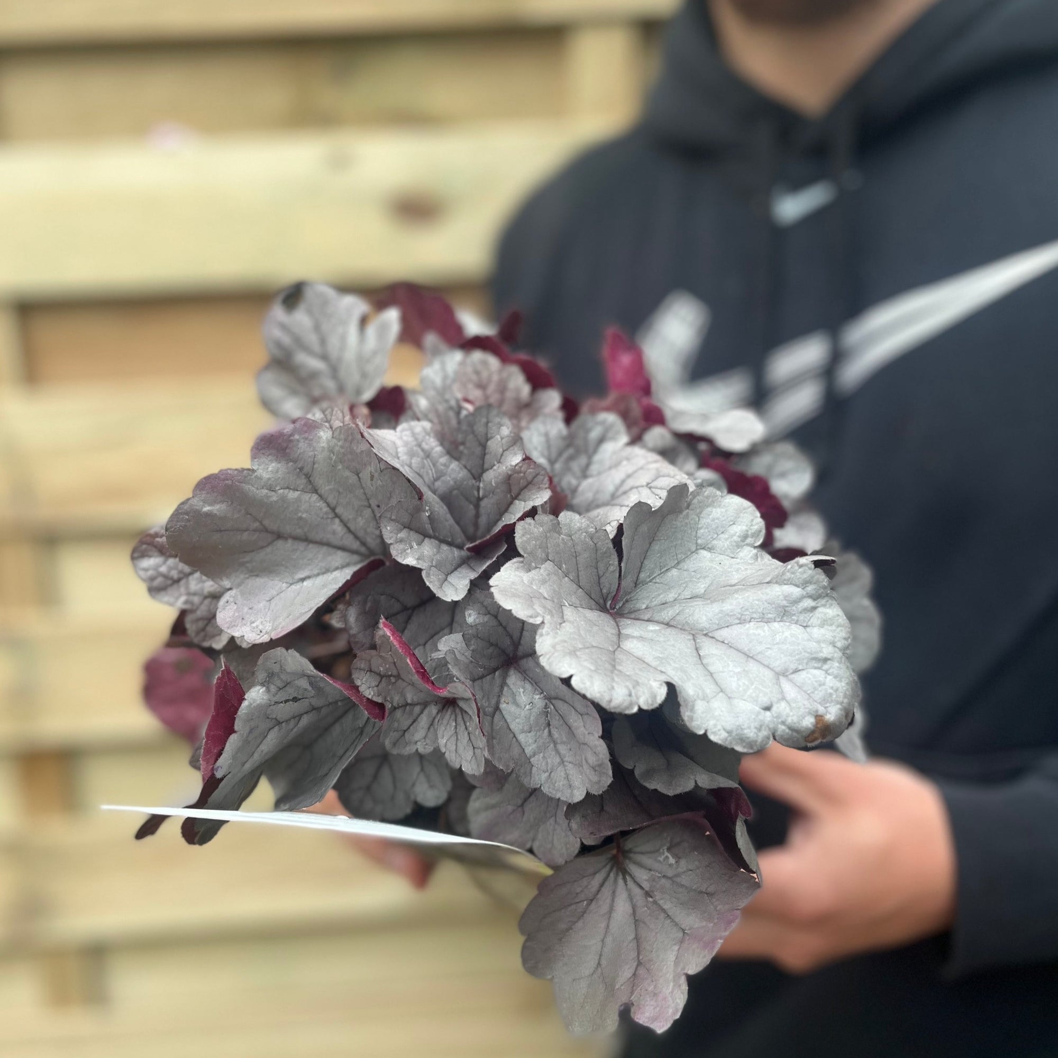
[request] Determine the distance from the plant foliage clump at (508,627) to the plastic plant tag at (373,829). A rough figure will do. Don't use digits.
[reply] three inches
[request] distance camera the plastic plant tag
A rough figure will do. Don't use digits.
[reply] seventeen inches
[request] Distance of the plant foliage clump from the lens? A rough figure will do. Don't use digits.
[reply] eighteen inches
[request] If you measured straight from the surface at (258,740) to the surface at (417,483) with a ruler, what would you get? A rough figure will do. Don't use digits.
[reply] four inches
[request] I'm wondering how far the surface at (327,310) is from the surface at (445,460). A rough figure will do. Don't use digits.
[reply] five inches
[request] Tell me if the surface at (258,740) is nearer to the camera than 22 inches. Return a boolean.
[reply] true
[request] does the camera sit more than 11 inches from the surface at (327,310)
Return a boolean.
[reply] true
[request] More than 10 inches between the camera and the surface at (445,460)? Return a boolean.
[reply] true
